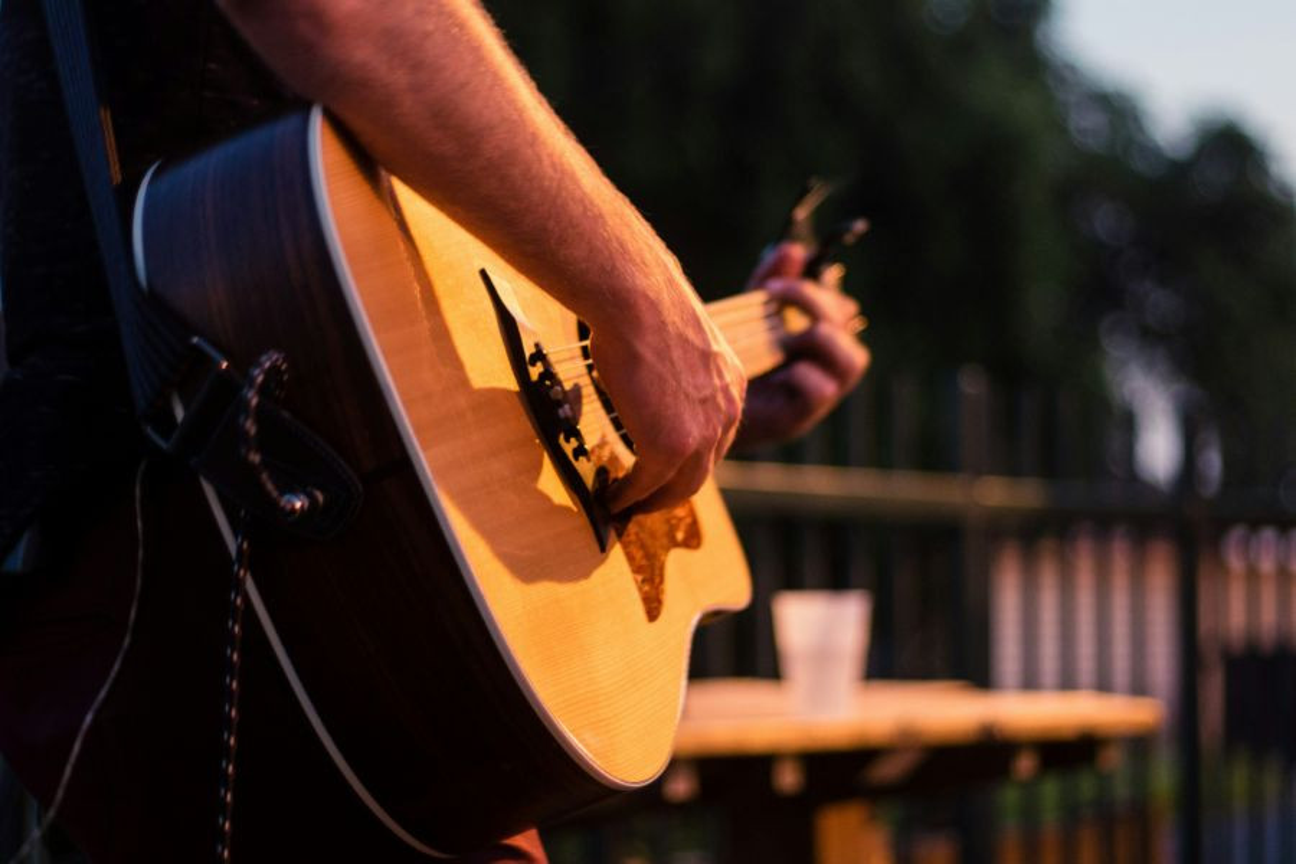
gripper aperture needed for the white plastic cup?
0.08 meters
Any idea how wide the acoustic guitar is?
0.38 meters
Where along the depth axis is the guitar bridge, counting from the camera?
1.29 meters
If I'm looking through this camera, how far away is the white plastic cup?
2.13 meters
Compute the real length of the guitar bridge.
0.17 meters
Give me the depth of the acoustic guitar.
1.18 meters
